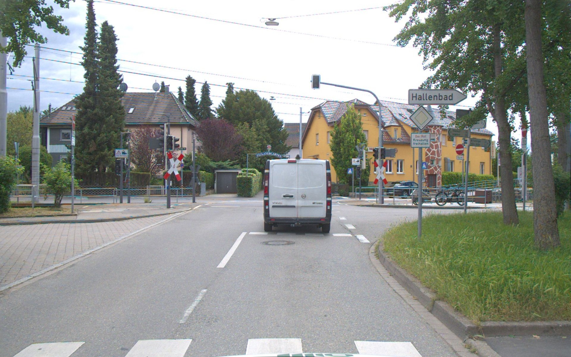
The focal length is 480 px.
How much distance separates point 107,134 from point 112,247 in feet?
106

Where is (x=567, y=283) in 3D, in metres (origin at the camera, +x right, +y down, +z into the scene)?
(2.86, 1.07, 4.95)

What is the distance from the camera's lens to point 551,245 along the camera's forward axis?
7865mm

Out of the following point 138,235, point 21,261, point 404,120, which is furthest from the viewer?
point 404,120

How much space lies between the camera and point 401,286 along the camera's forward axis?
6.91 metres

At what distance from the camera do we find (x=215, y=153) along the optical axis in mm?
54218

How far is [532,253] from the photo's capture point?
661cm

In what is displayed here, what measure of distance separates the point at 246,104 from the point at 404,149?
21.7m

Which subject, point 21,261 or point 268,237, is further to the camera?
point 268,237

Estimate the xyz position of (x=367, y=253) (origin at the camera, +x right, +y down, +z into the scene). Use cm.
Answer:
(156, 149, 972)

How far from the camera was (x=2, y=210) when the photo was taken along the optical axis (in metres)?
17.5

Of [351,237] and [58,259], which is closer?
[58,259]

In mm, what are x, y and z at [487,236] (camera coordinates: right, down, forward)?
(3813, 1122, 9260)

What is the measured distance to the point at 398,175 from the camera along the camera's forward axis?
56.8 meters

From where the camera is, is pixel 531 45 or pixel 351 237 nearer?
pixel 531 45

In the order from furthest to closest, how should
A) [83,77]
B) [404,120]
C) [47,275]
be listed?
1. [404,120]
2. [83,77]
3. [47,275]

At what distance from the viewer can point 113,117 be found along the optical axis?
138ft

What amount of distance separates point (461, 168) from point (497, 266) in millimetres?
65167

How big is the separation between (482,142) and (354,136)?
127 feet

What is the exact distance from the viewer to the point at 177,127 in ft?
181

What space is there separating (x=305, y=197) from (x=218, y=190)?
39.6m

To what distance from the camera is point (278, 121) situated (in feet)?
216

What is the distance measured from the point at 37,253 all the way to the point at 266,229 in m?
5.47
